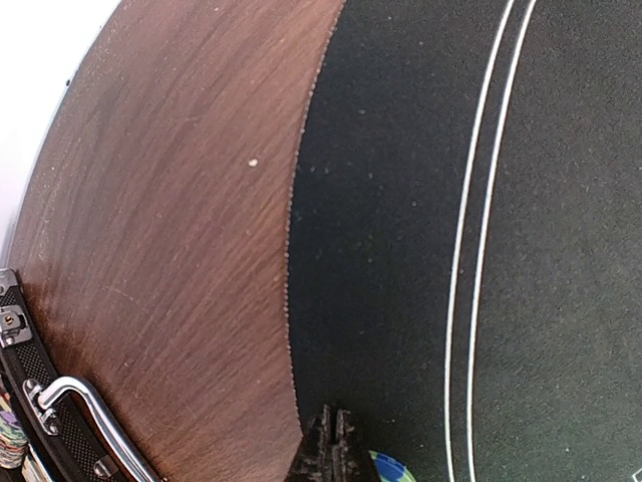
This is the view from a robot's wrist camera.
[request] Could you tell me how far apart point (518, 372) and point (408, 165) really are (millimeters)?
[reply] 63mm
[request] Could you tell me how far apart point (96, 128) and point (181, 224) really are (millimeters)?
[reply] 75mm
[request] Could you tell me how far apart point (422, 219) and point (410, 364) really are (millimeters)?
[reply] 39mm
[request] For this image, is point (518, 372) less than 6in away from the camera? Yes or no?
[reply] Yes
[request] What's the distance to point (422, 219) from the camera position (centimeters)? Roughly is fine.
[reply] 8cm
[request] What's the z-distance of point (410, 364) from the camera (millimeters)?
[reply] 87mm
